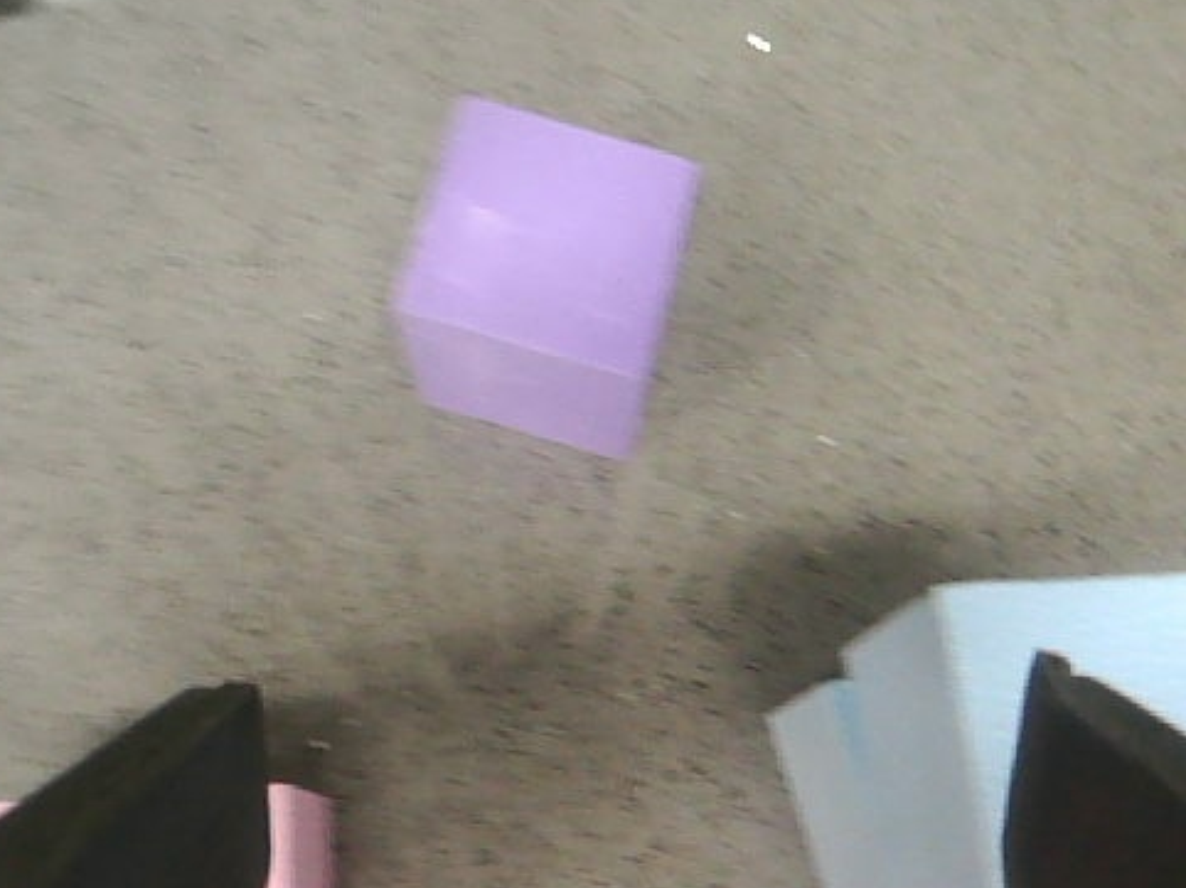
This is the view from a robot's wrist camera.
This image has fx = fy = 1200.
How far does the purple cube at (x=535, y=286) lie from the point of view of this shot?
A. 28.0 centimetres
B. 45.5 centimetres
A
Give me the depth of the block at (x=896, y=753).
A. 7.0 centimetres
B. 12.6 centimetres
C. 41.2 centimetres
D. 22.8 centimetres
D
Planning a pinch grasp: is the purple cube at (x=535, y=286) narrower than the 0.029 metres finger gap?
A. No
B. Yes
A
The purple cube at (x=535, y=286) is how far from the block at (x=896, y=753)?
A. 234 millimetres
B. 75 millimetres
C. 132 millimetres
C
